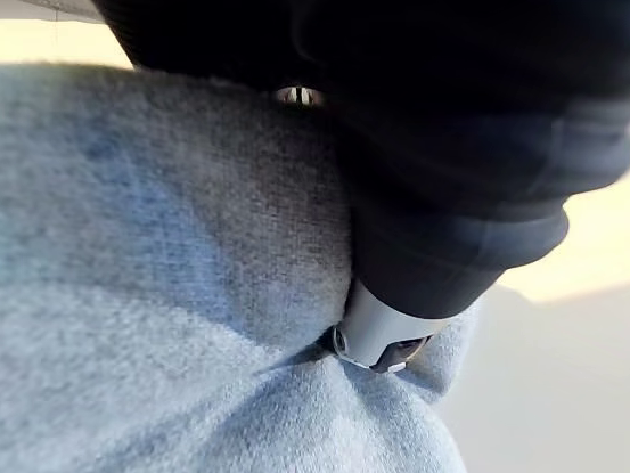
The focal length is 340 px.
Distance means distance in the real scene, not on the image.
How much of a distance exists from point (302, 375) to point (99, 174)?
6.8 cm

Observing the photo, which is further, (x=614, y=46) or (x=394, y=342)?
(x=394, y=342)

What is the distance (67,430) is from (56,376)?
0.015m

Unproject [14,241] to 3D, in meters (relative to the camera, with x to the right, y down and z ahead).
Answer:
(-0.061, 0.001, 0.076)

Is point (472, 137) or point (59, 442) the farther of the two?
point (59, 442)

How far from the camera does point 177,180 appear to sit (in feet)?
0.223

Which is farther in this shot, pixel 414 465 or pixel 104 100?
pixel 414 465

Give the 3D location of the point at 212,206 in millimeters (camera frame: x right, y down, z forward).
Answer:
(-25, -7, 89)

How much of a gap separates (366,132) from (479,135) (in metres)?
0.026

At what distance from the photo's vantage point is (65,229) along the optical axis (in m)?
0.081

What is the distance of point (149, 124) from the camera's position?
0.213 ft

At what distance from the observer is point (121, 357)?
0.086 meters

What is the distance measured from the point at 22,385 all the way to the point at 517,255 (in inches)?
4.40

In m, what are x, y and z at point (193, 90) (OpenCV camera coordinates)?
(-0.030, -0.036, 0.089)

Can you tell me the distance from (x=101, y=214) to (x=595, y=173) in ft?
0.333

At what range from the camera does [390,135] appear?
63 mm

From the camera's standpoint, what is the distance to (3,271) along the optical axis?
0.076m

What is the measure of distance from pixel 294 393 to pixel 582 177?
0.082m

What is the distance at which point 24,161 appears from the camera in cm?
7.2

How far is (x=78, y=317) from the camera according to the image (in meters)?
0.085

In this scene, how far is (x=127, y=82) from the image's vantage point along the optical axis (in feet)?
0.257
